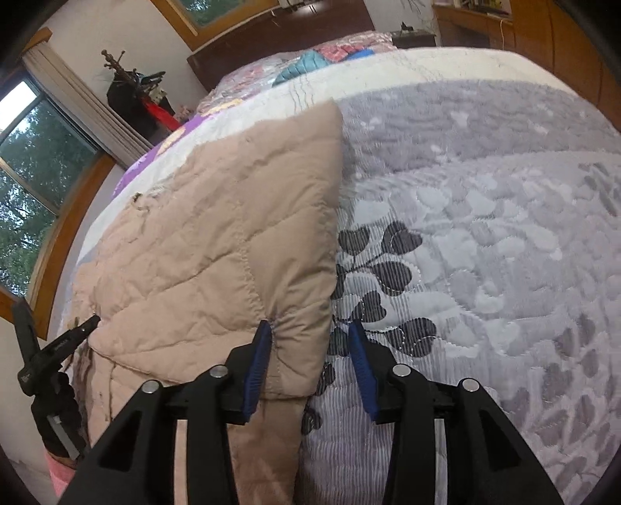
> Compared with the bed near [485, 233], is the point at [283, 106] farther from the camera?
Yes.
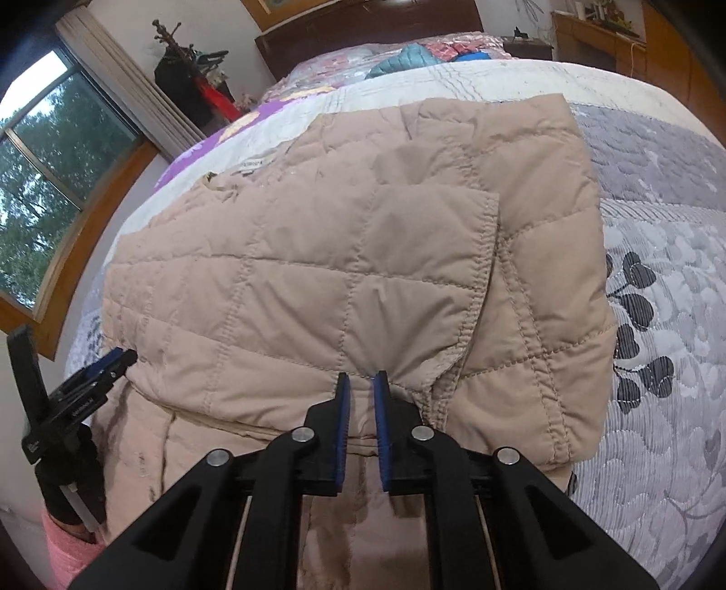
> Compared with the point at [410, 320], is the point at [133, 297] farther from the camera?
Yes.
